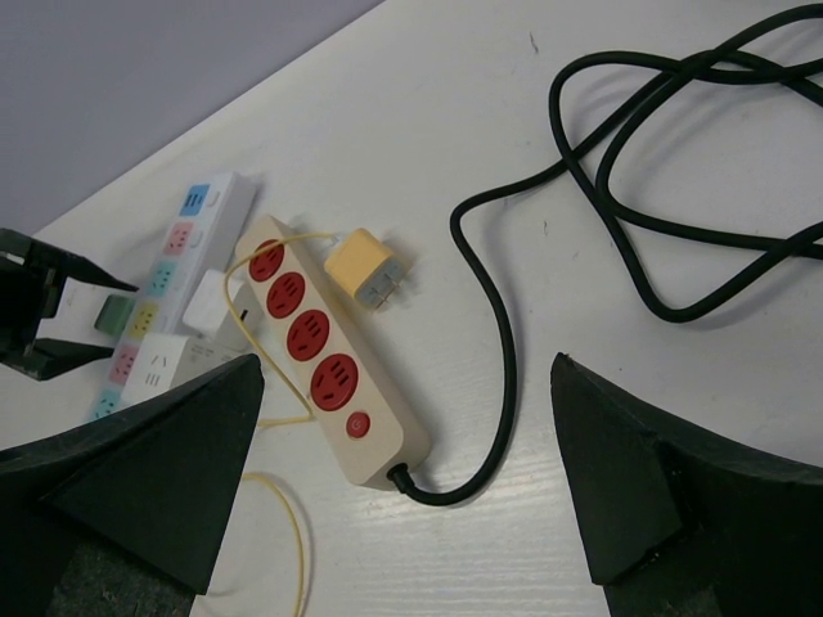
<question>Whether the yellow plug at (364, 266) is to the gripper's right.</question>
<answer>No.</answer>
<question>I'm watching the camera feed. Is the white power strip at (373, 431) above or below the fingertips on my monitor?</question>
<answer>Below.</answer>
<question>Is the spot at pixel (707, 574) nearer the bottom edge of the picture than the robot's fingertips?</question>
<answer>Yes.</answer>
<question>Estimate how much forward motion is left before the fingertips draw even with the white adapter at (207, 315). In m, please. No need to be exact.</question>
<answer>0.17 metres.</answer>
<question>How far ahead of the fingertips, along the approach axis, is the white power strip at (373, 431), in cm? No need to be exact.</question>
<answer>5 centimetres.</answer>
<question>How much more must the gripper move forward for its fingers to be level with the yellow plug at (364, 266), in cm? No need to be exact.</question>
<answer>16 centimetres.</answer>
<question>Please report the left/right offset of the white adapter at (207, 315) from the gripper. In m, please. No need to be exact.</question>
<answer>Left by 0.17 metres.</answer>
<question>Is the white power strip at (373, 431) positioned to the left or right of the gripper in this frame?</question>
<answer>Left.</answer>
